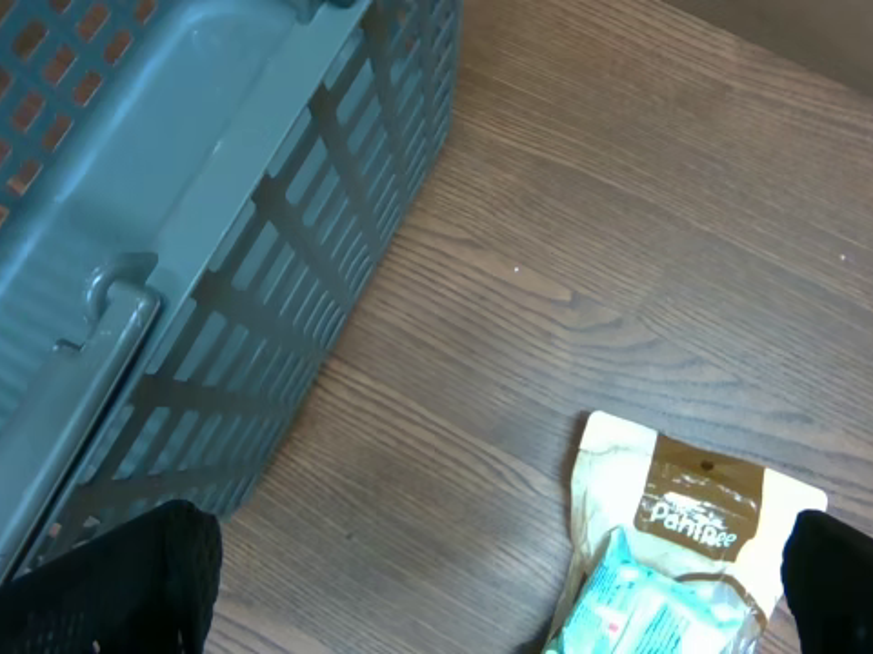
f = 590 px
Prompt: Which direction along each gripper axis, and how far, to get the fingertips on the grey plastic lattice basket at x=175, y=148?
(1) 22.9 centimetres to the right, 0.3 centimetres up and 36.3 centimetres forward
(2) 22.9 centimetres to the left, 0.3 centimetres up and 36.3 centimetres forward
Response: (2) 22.9 centimetres to the left, 0.3 centimetres up and 36.3 centimetres forward

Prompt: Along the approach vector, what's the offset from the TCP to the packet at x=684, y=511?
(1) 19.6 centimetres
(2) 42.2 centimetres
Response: (1) 19.6 centimetres

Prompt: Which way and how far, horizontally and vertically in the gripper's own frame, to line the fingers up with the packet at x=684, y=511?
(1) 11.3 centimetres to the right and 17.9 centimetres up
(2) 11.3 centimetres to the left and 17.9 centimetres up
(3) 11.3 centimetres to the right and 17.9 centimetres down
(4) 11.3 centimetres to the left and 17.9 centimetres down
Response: (3) 11.3 centimetres to the right and 17.9 centimetres down

